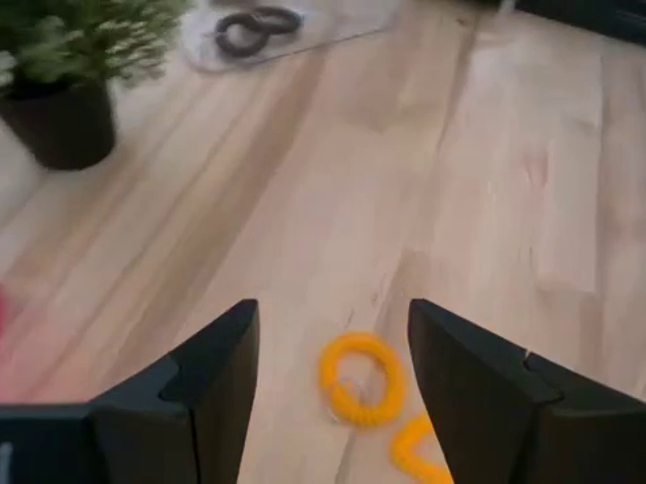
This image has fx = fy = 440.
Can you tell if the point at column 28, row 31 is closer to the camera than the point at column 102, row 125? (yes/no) yes
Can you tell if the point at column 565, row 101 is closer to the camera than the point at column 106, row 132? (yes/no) no
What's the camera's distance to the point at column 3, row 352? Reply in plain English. The camera is separated from the point at column 3, row 352 by 9.6 inches.
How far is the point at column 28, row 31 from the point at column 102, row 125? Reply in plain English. The segment joining the point at column 28, row 31 and the point at column 102, row 125 has a length of 4.5 inches.
